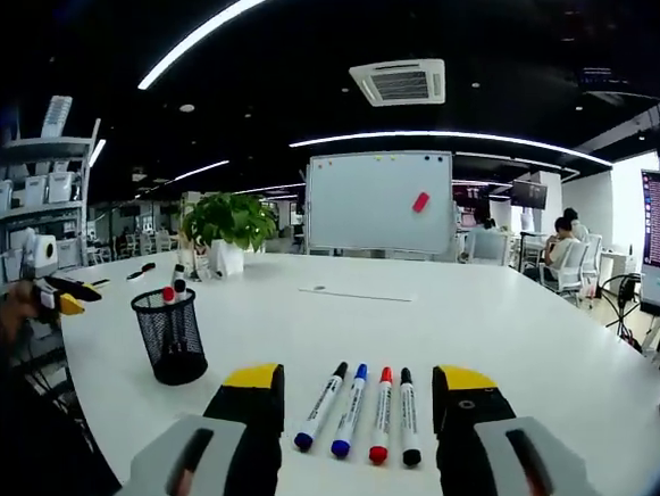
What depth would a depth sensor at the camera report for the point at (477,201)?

approximately 2.84m

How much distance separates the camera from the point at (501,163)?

approximately 4.54m

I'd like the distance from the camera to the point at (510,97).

approximately 1.98m

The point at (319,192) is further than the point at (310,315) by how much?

approximately 1.07m

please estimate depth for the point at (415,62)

approximately 1.63m

